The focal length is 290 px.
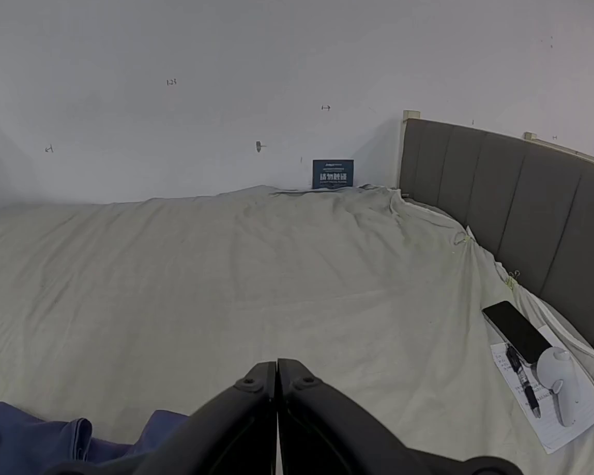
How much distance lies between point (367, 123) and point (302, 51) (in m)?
0.400

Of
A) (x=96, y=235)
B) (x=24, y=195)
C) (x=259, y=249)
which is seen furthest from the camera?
(x=24, y=195)

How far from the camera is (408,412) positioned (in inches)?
12.59

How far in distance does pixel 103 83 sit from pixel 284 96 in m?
0.764

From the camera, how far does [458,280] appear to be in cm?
54.8

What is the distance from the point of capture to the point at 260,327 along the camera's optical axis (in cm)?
46.2

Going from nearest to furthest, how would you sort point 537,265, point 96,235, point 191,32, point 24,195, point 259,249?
point 537,265, point 259,249, point 96,235, point 191,32, point 24,195

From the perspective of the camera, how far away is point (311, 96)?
1.089 m

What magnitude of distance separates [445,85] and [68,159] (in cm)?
174.0

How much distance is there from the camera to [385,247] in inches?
27.22

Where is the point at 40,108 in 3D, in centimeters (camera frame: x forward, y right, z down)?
(89.9, -115.4, -58.8)

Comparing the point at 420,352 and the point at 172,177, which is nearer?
the point at 420,352

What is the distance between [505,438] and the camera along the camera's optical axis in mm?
254

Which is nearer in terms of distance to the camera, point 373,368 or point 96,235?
point 373,368

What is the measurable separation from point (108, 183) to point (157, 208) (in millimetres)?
369

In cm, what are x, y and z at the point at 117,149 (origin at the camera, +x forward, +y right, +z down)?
(105.3, -75.3, -37.5)

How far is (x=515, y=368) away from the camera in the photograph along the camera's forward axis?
346 mm

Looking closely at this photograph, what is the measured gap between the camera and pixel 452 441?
0.273 m

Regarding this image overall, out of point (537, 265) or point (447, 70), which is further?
point (447, 70)

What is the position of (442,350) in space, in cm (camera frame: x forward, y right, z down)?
(40.4, 22.9, 17.5)

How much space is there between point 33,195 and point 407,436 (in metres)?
1.686

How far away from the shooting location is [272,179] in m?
1.209

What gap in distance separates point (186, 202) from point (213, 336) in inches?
28.00
